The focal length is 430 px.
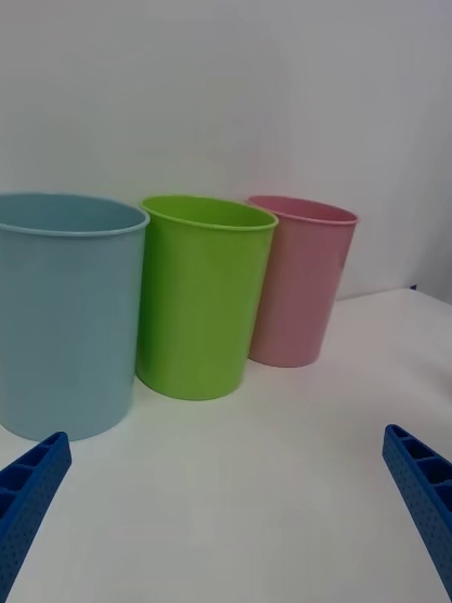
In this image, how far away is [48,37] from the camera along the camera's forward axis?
0.443m

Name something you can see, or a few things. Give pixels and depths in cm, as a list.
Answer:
- light blue bin (53, 315): 38.1 cm
- pink bin (297, 282): 58.6 cm
- green cup (198, 297): 47.6 cm

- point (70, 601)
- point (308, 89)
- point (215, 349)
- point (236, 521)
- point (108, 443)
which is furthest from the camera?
point (308, 89)

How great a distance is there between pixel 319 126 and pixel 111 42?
0.354m

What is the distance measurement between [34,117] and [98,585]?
44.9cm

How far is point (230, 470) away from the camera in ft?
1.396

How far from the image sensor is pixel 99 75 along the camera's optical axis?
481 mm

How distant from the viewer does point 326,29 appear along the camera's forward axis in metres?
0.636

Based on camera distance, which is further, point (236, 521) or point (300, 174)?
point (300, 174)

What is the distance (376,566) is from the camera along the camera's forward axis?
1.127 feet

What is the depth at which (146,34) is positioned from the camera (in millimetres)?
494

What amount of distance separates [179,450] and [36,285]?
218mm

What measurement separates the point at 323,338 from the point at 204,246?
36.1 cm

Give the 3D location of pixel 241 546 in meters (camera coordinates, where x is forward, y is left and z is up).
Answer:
(0.345, -0.013, -0.205)

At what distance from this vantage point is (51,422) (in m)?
0.419

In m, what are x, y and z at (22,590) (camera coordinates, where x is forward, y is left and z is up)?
(0.291, 0.144, -0.204)

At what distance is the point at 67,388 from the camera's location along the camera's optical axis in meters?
0.411

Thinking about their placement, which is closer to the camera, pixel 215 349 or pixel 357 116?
pixel 215 349
